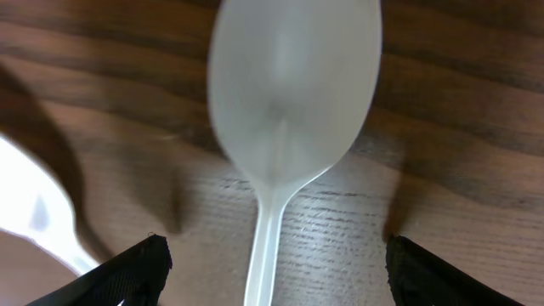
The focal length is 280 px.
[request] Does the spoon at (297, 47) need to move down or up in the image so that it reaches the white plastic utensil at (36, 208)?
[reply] down
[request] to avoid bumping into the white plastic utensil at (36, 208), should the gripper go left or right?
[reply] right
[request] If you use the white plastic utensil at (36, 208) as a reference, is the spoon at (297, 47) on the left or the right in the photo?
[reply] right
